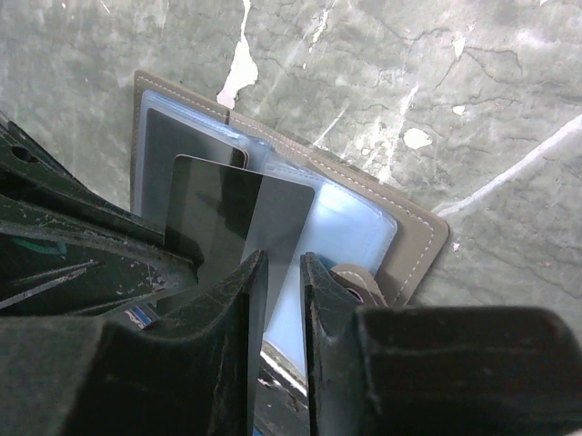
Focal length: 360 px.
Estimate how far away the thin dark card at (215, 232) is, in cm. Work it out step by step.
Real span ≈ 5.5 cm
Endpoints: (167, 216), (292, 257)
Apparent span = √((292 − 167)² + (257 − 216)²) = 132 px
Depth = focal length × real span / apparent span = 360 × 5.5 / 132 = 15.0 cm
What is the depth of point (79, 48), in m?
0.221
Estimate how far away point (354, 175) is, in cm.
13.3
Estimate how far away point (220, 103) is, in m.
0.164
